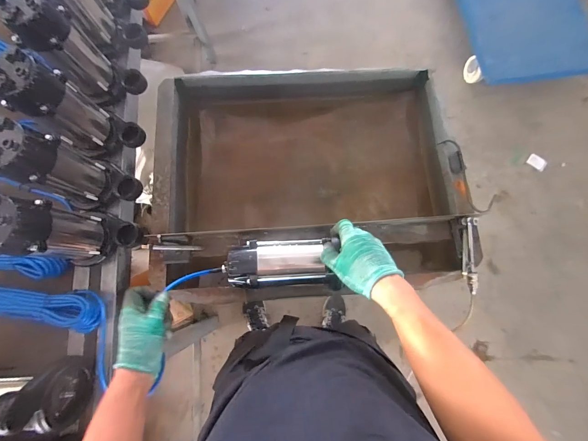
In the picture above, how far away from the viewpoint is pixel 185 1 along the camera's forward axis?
4.223 feet

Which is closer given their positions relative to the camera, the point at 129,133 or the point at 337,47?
the point at 129,133

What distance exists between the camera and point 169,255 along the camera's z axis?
623 millimetres

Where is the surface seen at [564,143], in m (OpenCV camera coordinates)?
(1.327, -0.380, 1.343)

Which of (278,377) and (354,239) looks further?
(354,239)

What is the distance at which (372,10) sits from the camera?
176.2 cm

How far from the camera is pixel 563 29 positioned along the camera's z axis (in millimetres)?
1246

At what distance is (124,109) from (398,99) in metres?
0.743

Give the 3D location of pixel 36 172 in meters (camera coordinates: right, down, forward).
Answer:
(-0.431, -0.080, 0.459)

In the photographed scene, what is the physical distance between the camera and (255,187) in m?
0.836

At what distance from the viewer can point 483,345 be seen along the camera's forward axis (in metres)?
1.314

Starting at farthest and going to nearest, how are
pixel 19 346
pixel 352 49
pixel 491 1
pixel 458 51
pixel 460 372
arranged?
pixel 352 49
pixel 458 51
pixel 491 1
pixel 19 346
pixel 460 372

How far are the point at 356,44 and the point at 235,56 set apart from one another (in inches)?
30.59

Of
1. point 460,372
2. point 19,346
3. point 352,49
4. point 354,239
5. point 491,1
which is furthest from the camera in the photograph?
point 352,49

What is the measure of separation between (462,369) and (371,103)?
69.5 cm

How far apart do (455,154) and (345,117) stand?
1.039ft

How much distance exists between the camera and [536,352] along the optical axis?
131.8 cm

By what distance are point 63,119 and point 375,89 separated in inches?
29.76

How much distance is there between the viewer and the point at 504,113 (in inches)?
57.24

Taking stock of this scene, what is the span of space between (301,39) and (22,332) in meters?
1.937

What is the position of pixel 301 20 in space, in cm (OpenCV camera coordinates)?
(4.8, -132.1, 179.5)

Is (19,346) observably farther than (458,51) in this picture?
No

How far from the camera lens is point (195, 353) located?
1.191 meters
